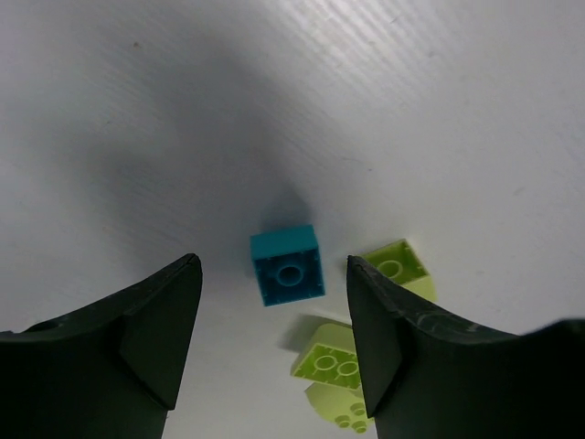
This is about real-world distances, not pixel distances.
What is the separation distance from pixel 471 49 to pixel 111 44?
14.3cm

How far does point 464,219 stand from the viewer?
0.630 feet

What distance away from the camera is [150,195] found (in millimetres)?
167

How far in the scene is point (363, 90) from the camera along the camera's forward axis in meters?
0.152

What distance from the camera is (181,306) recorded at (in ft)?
0.400

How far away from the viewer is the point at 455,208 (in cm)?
18.8

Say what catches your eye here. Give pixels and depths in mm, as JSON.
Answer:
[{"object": "white worktop", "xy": [274, 91], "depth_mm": 149}]

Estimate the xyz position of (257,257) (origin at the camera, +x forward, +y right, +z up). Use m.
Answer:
(0.164, -0.013, -0.016)

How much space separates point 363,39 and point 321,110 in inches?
1.24

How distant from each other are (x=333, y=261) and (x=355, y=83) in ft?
0.305

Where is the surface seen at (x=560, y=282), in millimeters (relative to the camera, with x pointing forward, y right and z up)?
(225, 174, -38)

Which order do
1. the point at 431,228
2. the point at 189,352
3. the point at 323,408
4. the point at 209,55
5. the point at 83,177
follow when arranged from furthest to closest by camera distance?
the point at 323,408 > the point at 189,352 > the point at 431,228 > the point at 83,177 > the point at 209,55

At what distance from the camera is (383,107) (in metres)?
0.156

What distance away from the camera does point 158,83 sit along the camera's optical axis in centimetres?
14.3

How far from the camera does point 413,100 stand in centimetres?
15.6

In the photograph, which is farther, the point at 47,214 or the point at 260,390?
the point at 260,390

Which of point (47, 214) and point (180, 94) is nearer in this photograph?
point (180, 94)

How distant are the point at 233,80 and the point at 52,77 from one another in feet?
0.229
